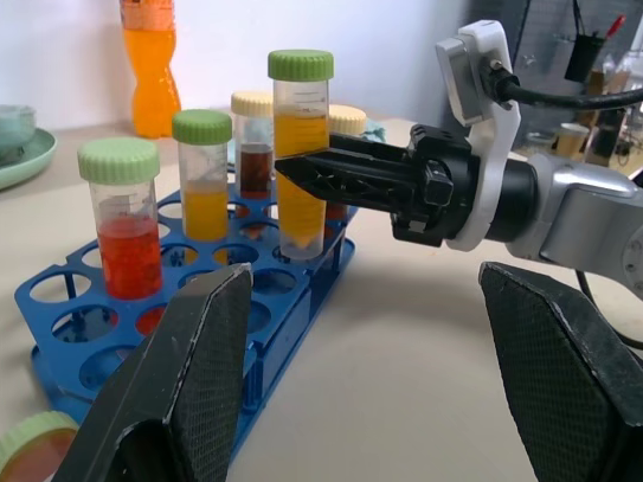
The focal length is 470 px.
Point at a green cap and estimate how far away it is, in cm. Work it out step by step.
Pixel: (203, 128)
Edges: (173, 127), (231, 127)
Span in pixels = 231 - 173 = 58 px
True span ~ 3.2 cm
Depth = focal length * true span / span in pixels = 470 * 3.2 / 58 = 25.9 cm
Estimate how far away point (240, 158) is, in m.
0.34
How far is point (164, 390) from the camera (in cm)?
6.1
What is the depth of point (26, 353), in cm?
25.3
